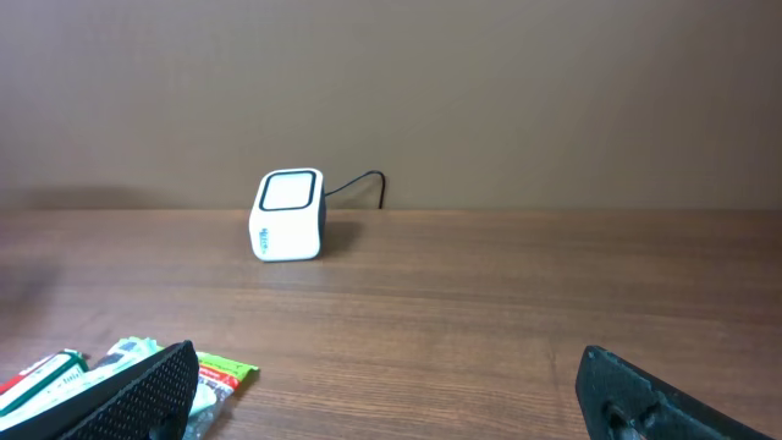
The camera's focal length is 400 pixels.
Ignoring sideways offset, the scanner at pixel (290, 216) is ahead of the fingertips along the tool axis by 38 cm.
Aligning the TCP with the scanner at pixel (290, 216) requires a shift to the left.
